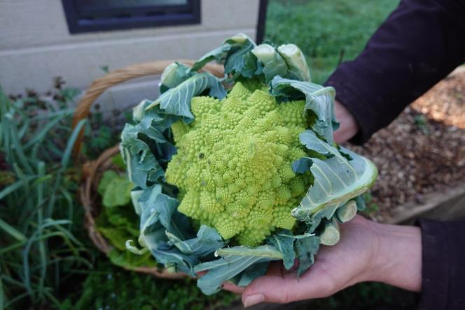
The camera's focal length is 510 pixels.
The estimated depth of the point at [371, 85] from the camera is seven hundred forty-one millimetres.
The camera sees the romanesco cauliflower at a depth of five hundred fifty-three millimetres.
The green leaf with white vein at [333, 178] appears at a camera distance of five hundred forty-three millimetres.
The straight-line distance between the leafy green vegetable at [192, 165] and the green leaf with white vein at [333, 178] is one hundred sixty millimetres.
In this image, the depth of the leafy green vegetable at [192, 165] is roughly five hundred eighty-six millimetres.
The camera depth at the point at [417, 1] is seven hundred fifty-six millimetres.
Looking through the camera, the point at [297, 170] is about five hundred sixty-four millimetres away.
The romanesco cauliflower at [239, 163] and the point at [417, 1] are four hundred eleven millimetres apart.
